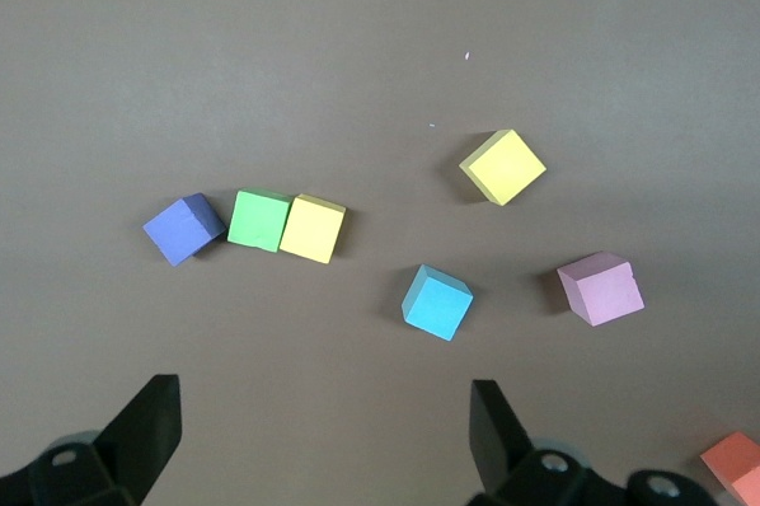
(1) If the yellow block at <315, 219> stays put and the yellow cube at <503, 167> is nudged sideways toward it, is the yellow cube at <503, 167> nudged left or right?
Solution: left
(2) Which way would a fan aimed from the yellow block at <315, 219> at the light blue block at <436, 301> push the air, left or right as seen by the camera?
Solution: right
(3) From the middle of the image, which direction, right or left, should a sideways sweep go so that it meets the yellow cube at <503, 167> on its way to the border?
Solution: right
